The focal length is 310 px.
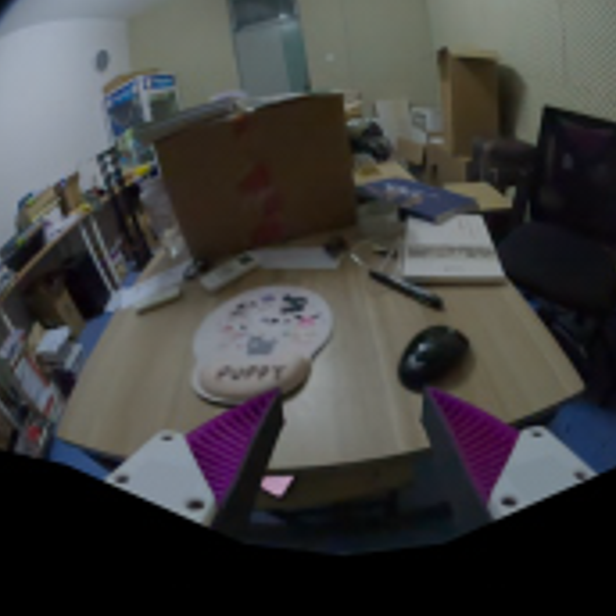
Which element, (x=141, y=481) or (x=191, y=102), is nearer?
(x=141, y=481)

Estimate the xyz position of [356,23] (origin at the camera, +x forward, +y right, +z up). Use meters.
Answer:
(2.484, 0.454, 3.304)

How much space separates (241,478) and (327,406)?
0.907ft

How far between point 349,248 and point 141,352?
459mm

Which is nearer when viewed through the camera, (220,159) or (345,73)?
(220,159)

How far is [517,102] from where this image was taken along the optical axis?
1.452m

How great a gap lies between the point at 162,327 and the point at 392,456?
1.519ft

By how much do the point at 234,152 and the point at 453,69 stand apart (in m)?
1.908

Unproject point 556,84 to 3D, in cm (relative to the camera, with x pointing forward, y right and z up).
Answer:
(97.1, 139.0, 124.1)

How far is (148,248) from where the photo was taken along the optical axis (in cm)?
269.2

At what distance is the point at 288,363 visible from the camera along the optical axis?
40.5cm

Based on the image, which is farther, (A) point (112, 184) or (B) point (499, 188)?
(A) point (112, 184)

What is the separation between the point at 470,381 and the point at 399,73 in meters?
3.898

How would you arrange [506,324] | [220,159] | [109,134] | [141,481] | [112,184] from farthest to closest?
1. [109,134]
2. [112,184]
3. [220,159]
4. [506,324]
5. [141,481]

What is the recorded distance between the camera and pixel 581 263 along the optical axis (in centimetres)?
78.7

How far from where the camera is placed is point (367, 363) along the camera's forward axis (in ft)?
1.297

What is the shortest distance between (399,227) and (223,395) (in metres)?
0.509

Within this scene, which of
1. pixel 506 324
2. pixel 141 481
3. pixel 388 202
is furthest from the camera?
pixel 388 202

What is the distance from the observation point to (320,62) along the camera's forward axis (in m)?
2.858

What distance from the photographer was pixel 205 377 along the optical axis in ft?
1.345

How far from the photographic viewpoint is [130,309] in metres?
0.637

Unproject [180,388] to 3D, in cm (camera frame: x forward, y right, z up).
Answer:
(42.6, -18.9, -12.2)

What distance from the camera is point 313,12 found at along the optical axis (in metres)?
2.432
